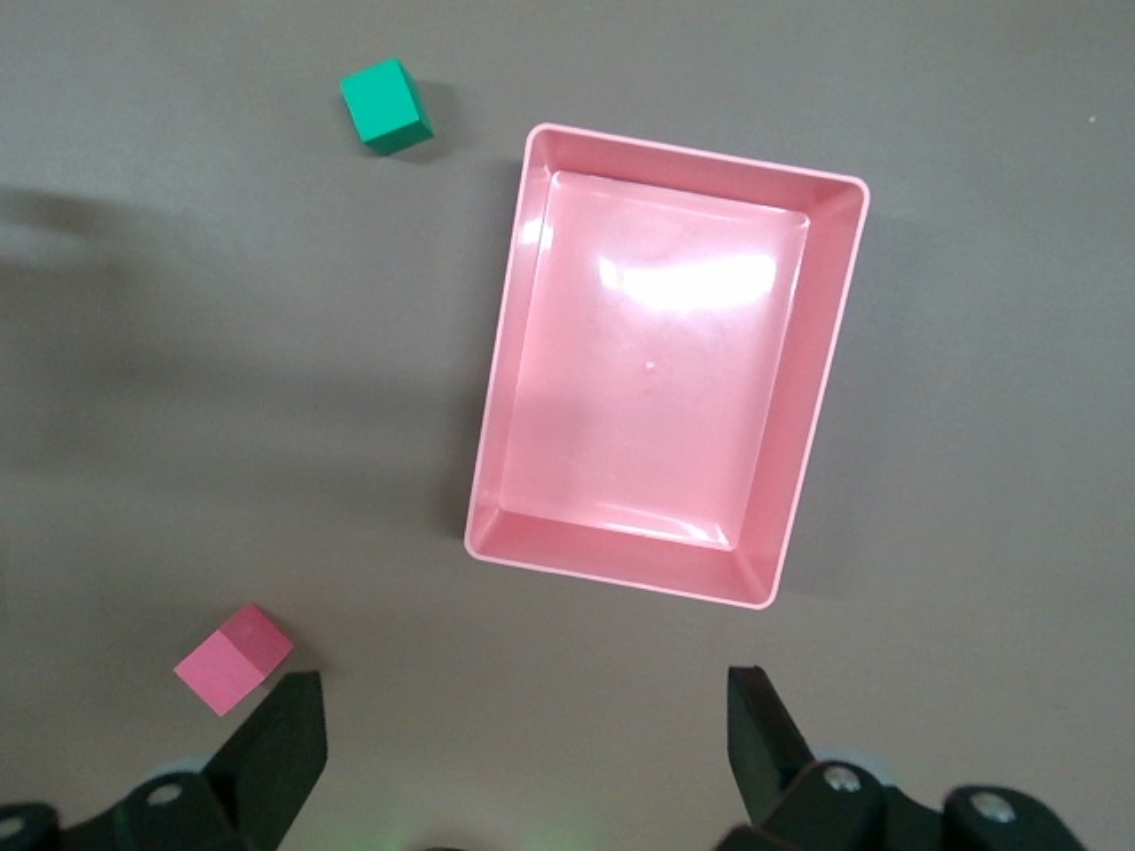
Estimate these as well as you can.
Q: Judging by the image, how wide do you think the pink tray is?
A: 9.6 in
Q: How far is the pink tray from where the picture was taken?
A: 20.0 in
